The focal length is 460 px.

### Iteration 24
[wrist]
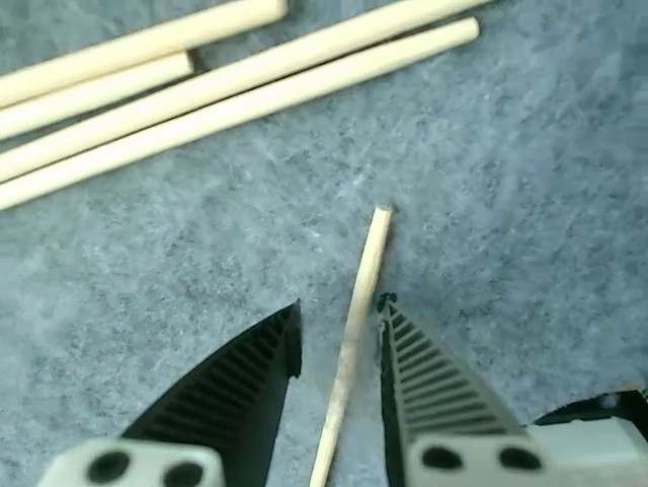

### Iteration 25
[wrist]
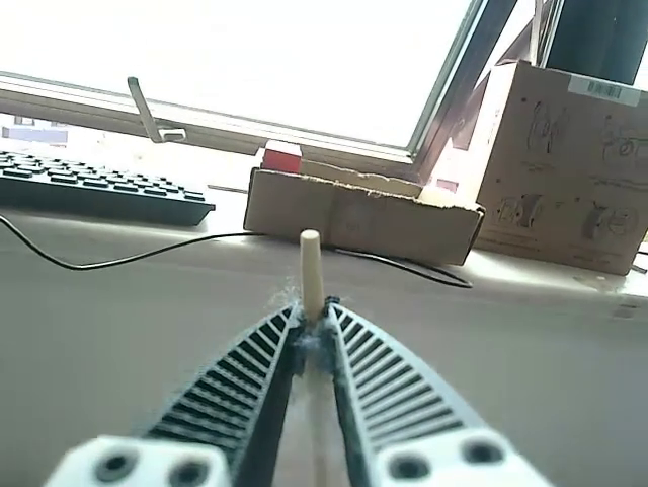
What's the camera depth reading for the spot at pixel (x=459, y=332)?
About 42.8 cm.

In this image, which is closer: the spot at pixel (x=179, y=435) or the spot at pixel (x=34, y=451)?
The spot at pixel (x=179, y=435).

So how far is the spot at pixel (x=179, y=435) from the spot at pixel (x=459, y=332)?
About 37.8 cm.

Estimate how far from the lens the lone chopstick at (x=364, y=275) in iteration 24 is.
About 13.0 cm.

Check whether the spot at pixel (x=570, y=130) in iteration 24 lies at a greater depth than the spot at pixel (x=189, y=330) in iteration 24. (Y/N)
N.

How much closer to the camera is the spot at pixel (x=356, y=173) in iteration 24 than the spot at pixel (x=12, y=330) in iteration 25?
22.8 cm.

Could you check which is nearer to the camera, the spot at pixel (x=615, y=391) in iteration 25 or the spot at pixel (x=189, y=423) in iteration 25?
The spot at pixel (x=189, y=423) in iteration 25.

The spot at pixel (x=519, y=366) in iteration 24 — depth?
About 15.1 cm.

